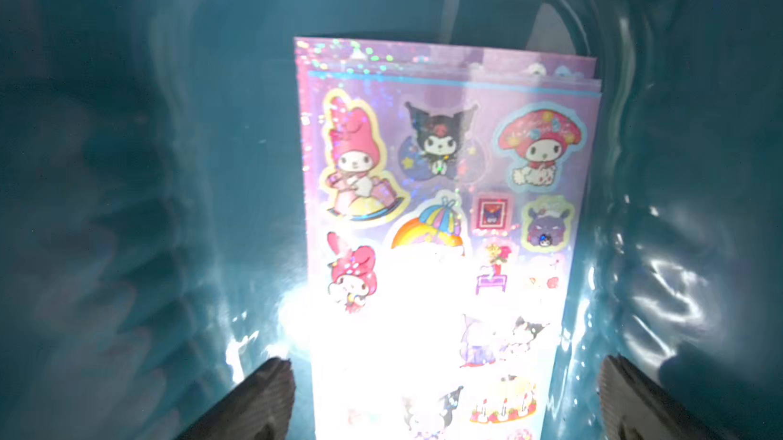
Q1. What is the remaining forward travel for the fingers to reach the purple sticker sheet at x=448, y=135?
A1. 3.2cm in the pointing direction.

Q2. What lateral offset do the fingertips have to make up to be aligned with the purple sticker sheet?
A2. Around 0.2cm right.

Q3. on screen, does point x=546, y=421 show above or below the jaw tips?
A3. Point x=546, y=421 appears below the jaw tips in the shot.

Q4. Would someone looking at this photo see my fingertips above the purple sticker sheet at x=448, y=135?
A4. No.

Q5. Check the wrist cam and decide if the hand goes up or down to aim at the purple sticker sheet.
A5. Up, in the camera frame.

